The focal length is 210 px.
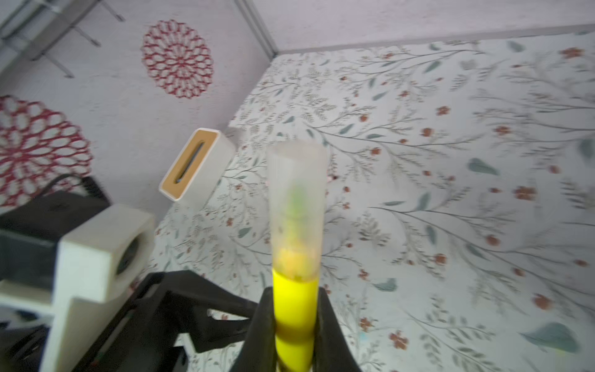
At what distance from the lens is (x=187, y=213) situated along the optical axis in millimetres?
511

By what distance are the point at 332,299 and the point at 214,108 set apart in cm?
59.6

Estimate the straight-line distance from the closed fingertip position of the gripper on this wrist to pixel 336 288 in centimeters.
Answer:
20.5

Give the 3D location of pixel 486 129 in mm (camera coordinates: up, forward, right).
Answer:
(62, 270, 249)

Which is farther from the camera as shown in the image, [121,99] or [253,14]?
[253,14]

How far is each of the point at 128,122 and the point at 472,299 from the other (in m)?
0.706

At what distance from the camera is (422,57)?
372mm

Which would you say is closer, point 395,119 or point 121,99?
point 395,119

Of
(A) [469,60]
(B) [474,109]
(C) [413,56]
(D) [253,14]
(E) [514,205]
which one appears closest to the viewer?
(E) [514,205]

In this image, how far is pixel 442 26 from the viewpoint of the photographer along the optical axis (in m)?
0.384

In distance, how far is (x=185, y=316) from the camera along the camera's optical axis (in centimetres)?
14.3

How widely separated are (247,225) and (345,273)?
8.08 inches

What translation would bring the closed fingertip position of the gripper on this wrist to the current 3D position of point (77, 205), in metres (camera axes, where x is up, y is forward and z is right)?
(0.040, 0.002, -0.100)

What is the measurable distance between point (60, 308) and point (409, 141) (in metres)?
0.369

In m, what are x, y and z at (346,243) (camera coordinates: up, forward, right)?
(-0.082, 0.293, 0.072)

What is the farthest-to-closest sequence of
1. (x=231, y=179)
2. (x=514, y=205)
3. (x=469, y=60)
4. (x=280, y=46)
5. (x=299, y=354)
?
(x=280, y=46) → (x=231, y=179) → (x=469, y=60) → (x=514, y=205) → (x=299, y=354)

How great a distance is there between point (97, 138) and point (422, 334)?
689 mm

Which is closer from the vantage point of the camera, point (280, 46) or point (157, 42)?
point (157, 42)

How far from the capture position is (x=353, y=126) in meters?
0.379

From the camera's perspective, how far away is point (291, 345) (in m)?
0.066

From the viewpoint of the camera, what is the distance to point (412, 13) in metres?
0.400

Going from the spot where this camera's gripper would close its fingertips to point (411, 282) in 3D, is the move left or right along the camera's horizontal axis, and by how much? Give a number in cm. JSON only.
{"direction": "right", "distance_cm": 13.4}

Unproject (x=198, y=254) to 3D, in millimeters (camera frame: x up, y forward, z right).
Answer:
(-143, 430, -202)

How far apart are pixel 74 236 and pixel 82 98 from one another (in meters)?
0.549

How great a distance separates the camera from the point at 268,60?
72.0 cm

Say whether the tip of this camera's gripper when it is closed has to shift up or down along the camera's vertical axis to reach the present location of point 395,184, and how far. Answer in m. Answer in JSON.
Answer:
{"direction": "up", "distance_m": 0.045}

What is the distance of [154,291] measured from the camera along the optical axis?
14.3cm
